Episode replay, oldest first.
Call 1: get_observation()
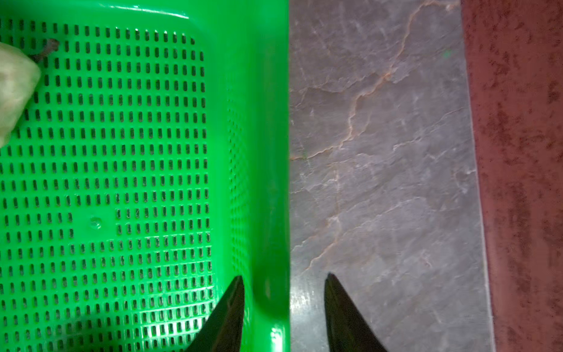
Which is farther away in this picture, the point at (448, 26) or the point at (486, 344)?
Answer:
The point at (486, 344) is farther.
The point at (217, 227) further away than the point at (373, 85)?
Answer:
No
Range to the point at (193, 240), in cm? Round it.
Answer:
Depth: 16 centimetres.
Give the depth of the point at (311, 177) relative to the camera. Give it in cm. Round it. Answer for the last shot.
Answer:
About 20 centimetres from the camera.
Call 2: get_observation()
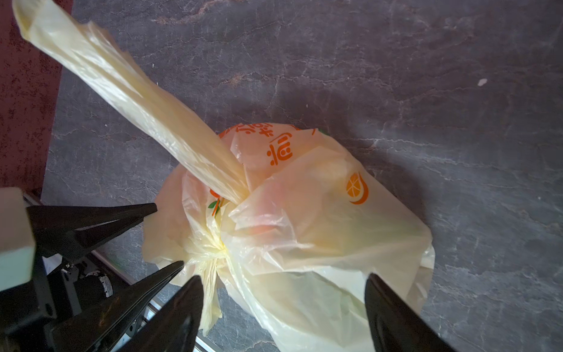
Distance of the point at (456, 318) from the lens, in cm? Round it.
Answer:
Its depth is about 21 centimetres.
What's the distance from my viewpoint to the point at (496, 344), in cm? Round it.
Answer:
The depth is 20 centimetres.
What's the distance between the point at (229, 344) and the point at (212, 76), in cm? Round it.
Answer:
I get 37 centimetres.
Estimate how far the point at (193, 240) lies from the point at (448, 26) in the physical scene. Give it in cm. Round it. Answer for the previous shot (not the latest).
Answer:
Around 32 centimetres, point to point.
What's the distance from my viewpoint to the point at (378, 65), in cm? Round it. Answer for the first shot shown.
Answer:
Somewhere near 20 centimetres.
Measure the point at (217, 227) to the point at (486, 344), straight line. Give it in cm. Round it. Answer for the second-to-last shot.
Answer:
I'd say 35 centimetres.
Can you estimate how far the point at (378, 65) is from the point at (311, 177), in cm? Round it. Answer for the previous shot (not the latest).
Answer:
It's about 12 centimetres.
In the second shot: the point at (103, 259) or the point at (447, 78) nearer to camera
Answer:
The point at (447, 78), it seems.
